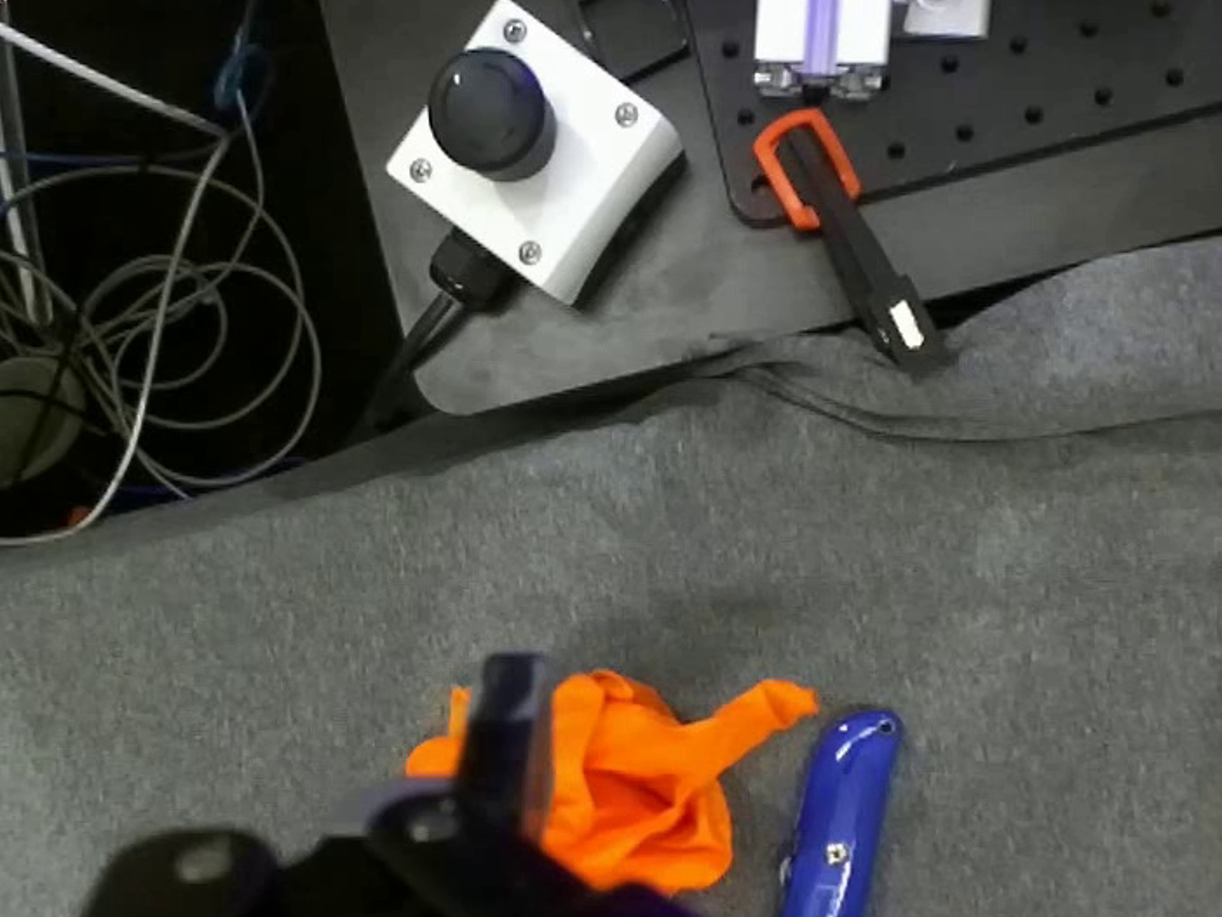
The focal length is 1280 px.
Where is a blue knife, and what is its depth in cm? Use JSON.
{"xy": [839, 844], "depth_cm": 51.6}
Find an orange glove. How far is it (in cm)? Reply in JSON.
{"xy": [642, 783], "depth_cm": 47.7}
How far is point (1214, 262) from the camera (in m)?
0.470
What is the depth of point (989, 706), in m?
0.518
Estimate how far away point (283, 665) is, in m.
0.551
